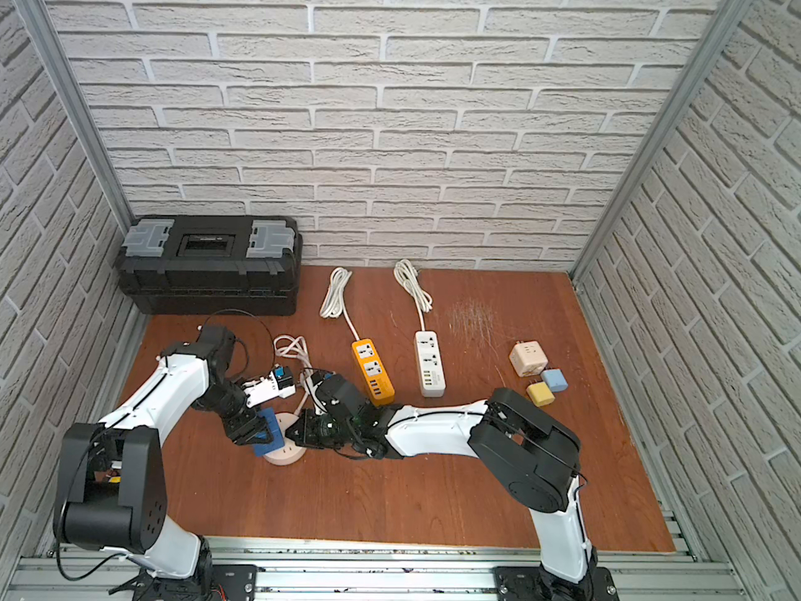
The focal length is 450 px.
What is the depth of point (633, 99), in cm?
90.8
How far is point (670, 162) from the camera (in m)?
0.93
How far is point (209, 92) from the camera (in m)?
0.90
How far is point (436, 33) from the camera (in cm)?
81.3
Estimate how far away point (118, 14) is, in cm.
79.3
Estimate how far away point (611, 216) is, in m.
1.09
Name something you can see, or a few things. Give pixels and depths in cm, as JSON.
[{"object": "beige plug adapter", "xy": [528, 358], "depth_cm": 99.7}, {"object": "orange power strip", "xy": [378, 381], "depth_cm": 98.1}, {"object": "white power strip", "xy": [433, 383], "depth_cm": 98.1}, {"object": "yellow charger plug", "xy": [540, 394], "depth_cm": 97.6}, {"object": "black plastic toolbox", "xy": [225, 266], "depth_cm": 100.6}, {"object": "orange strip white cable", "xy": [332, 307], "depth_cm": 110.1}]
